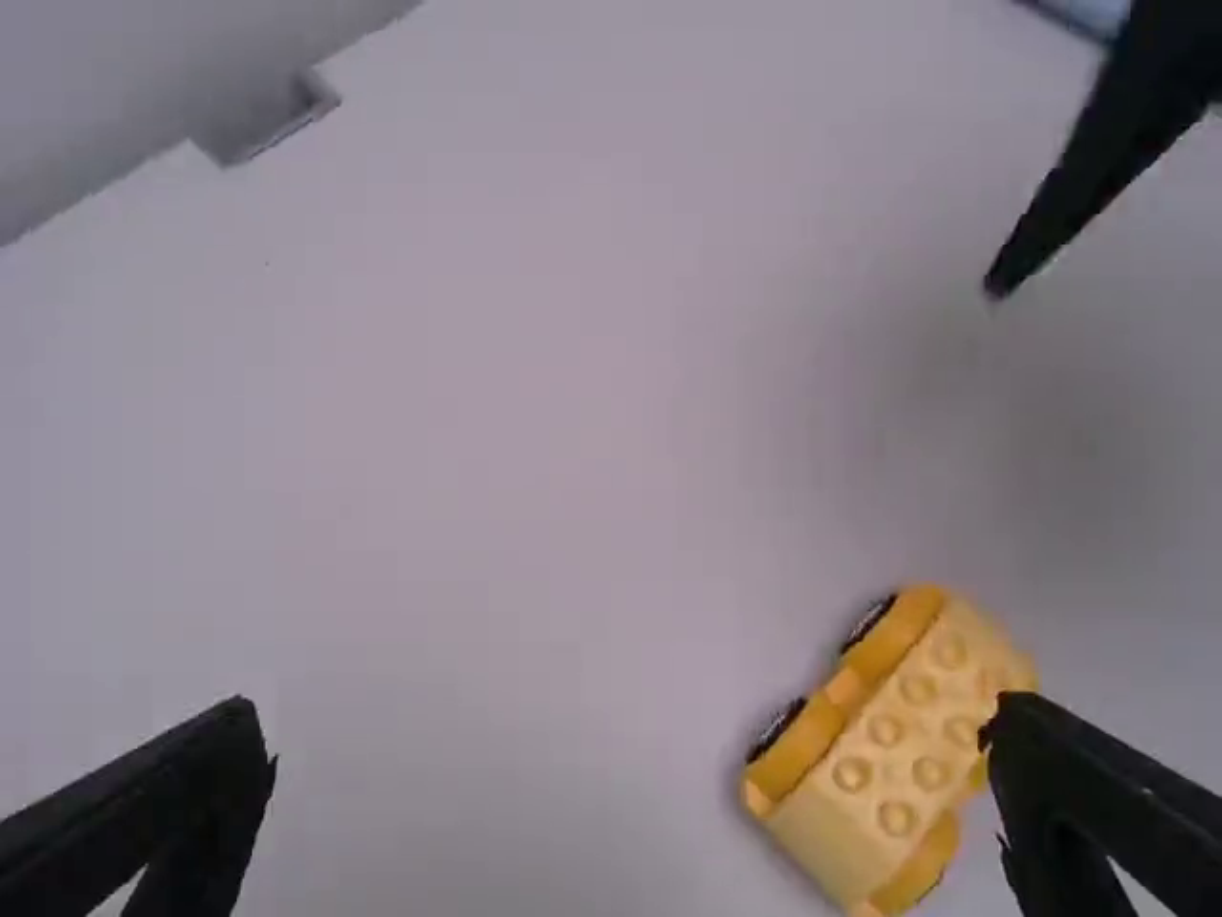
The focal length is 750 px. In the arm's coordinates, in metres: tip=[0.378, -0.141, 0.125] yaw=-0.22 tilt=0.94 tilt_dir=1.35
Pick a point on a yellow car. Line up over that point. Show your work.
Yellow car: pixel (905, 753)
Going straight down, the gripper lands at: (632, 810)
Error right in the picture ≈ 0.078 m
Error up in the picture ≈ 0.012 m
Picture right, in the arm's axes = (cos(yaw), sin(yaw)) = (cos(-0.22), sin(-0.22)) = (0.976, -0.218)
Picture up, in the arm's axes = (-sin(yaw), cos(yaw)) = (0.218, 0.976)
Move = error right * picture right + error up * picture up = 0.078 * (0.976, -0.218) + 0.012 * (0.218, 0.976) = (0.079, -0.005) m
New position = tip + move = (0.378, -0.141) + (0.079, -0.005) = (0.457, -0.146) m
Distance to move = sqrt(0.079^2 + (-0.005)^2) = 0.079 m
Already lined up (within 0.02 m)? 0.079 >= 0.02, so no
